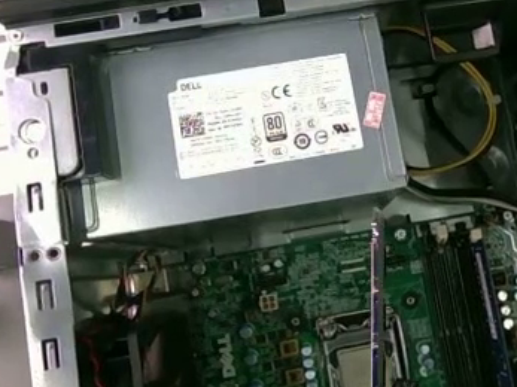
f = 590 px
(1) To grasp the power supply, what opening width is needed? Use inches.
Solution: 3.1 inches
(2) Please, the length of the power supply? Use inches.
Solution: 4.6 inches
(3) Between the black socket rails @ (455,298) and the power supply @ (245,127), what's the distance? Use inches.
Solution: 7.7 inches
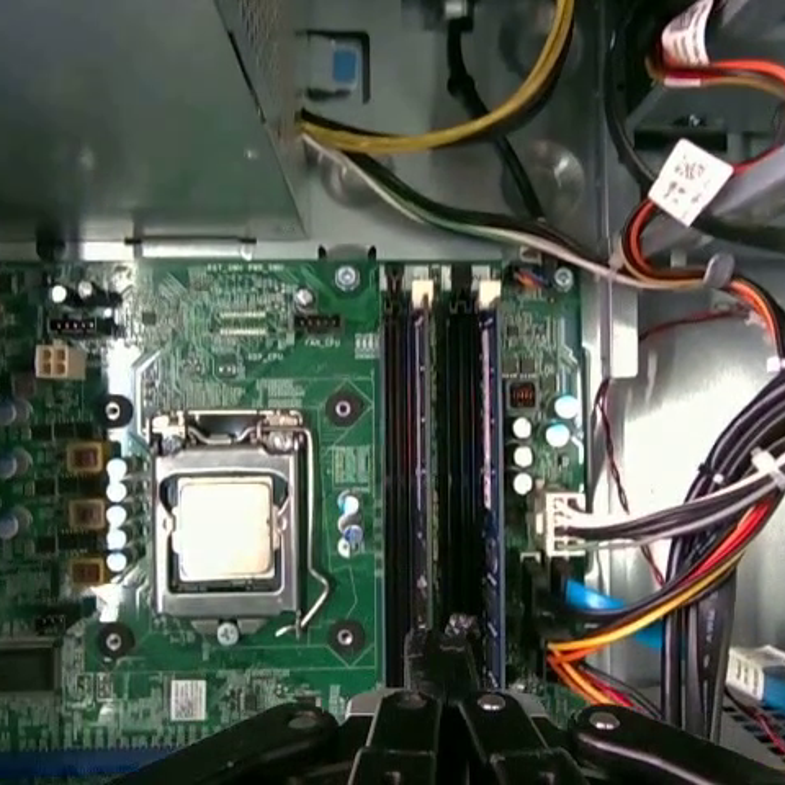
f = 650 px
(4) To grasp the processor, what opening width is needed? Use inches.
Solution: 1.3 inches
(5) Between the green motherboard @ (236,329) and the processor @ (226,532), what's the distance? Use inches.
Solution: 2.6 inches
